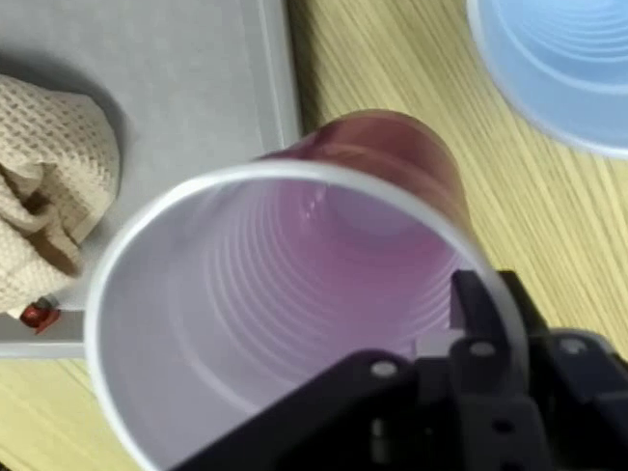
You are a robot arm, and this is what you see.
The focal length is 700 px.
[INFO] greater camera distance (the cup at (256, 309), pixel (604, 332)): pixel (604, 332)
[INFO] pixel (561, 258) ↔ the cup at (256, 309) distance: 180 millimetres
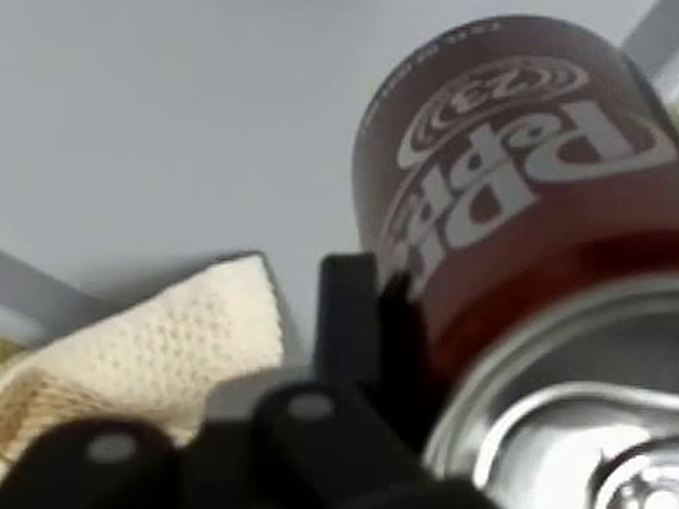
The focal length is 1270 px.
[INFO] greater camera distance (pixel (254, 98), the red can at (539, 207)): pixel (254, 98)
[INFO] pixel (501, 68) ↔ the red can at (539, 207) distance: 41 millimetres
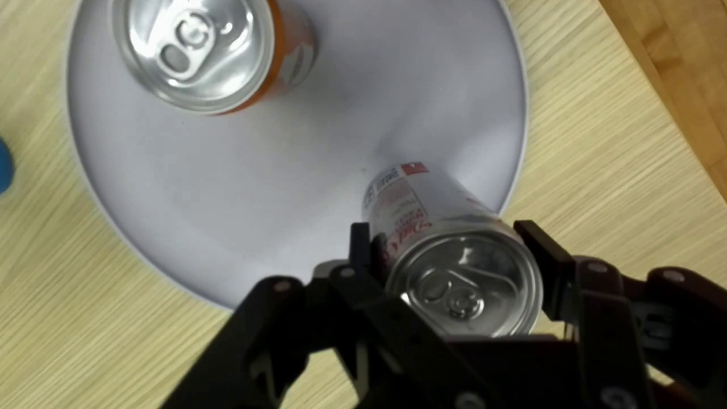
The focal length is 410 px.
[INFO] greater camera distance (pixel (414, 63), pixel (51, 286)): pixel (51, 286)
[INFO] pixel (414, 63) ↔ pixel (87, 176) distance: 205 millimetres
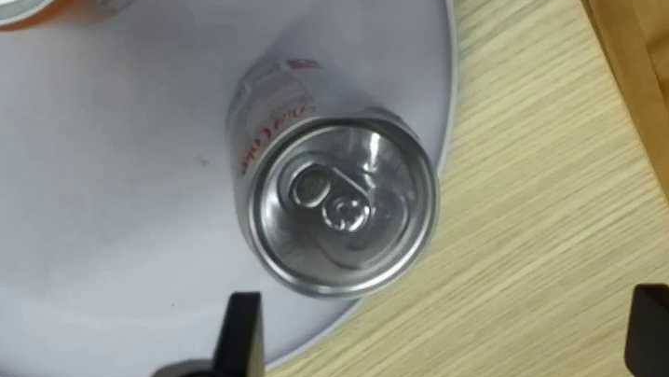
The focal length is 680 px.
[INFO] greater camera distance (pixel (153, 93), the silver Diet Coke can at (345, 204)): pixel (153, 93)
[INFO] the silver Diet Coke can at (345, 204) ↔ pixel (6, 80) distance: 157 millimetres
